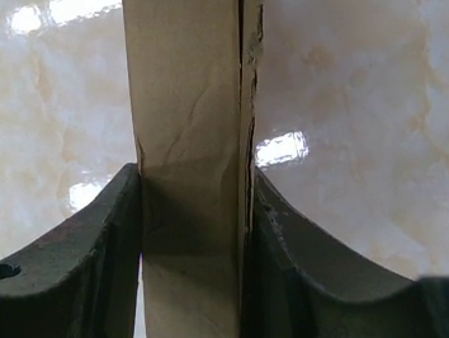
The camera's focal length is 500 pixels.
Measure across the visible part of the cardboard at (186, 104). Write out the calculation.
Real size ≈ 3.1 cm
Endpoints: (132, 107), (253, 102)
Size in pixels = sqrt((253 - 132)^2 + (107 - 102)^2) = 121 px
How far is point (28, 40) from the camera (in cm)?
26.3
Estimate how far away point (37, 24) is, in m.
0.260
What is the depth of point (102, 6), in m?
0.255
